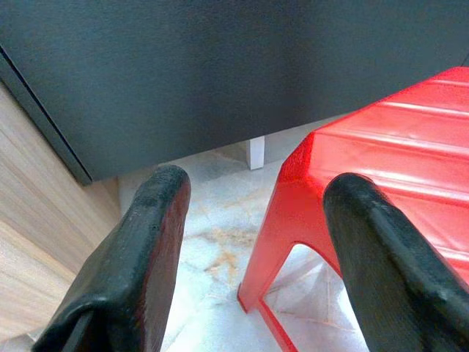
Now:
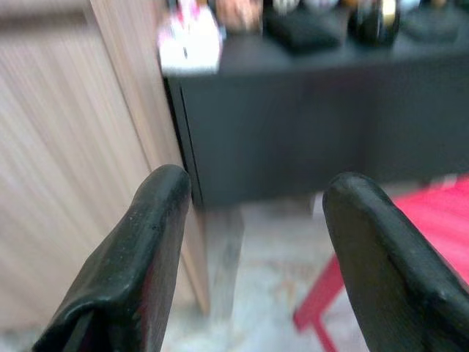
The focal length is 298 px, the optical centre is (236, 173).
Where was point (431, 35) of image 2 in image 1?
out of view
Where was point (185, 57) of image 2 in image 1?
out of view
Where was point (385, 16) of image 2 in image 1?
out of view
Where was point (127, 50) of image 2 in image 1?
out of view
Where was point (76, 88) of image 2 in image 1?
out of view
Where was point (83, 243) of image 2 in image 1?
out of view
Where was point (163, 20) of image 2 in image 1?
out of view
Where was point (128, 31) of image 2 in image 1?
out of view
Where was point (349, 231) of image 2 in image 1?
on the gripper
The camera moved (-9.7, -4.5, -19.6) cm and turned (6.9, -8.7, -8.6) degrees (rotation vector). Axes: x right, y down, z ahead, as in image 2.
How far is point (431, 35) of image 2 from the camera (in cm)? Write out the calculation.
Match in image 1: out of view, so can't triangulate
Depth by eye: about 56.5 cm
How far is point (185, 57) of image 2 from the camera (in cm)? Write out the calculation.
Match in image 1: out of view, so can't triangulate
Depth by eye: about 48.1 cm
